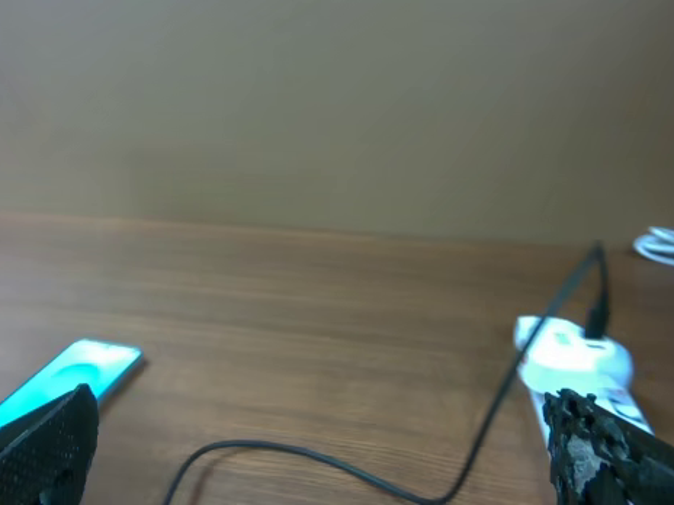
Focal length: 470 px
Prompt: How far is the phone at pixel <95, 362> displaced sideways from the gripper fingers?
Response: left by 7.4 inches

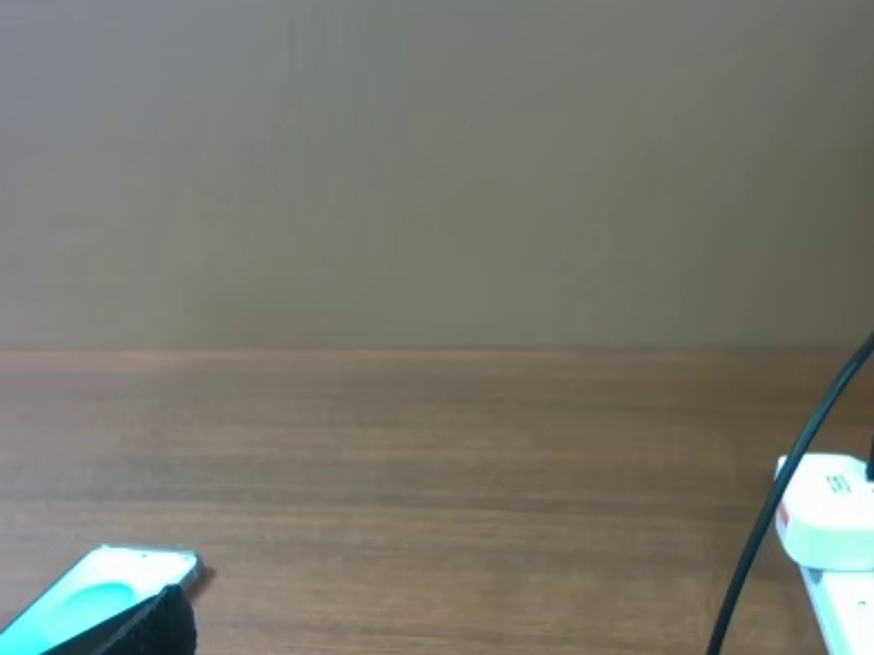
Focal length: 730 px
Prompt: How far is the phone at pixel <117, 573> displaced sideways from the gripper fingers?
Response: left by 8.8 inches

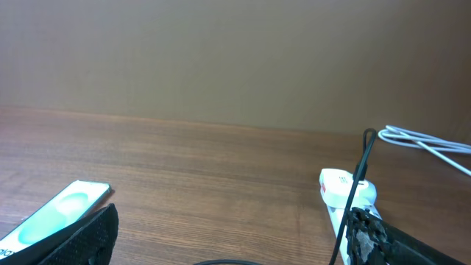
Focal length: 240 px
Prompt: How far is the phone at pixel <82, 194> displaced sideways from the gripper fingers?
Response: left by 9.1 inches

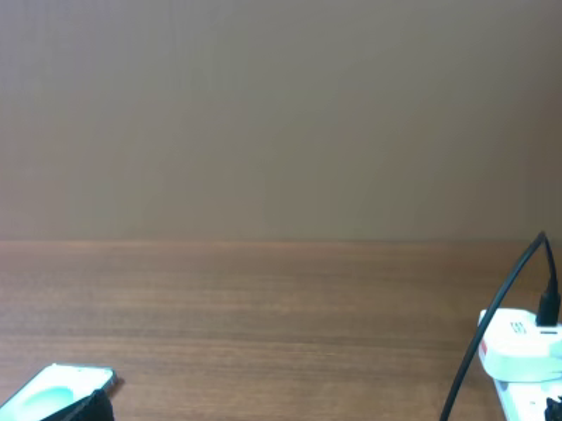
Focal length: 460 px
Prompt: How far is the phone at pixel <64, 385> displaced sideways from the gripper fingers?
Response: left by 8.7 inches

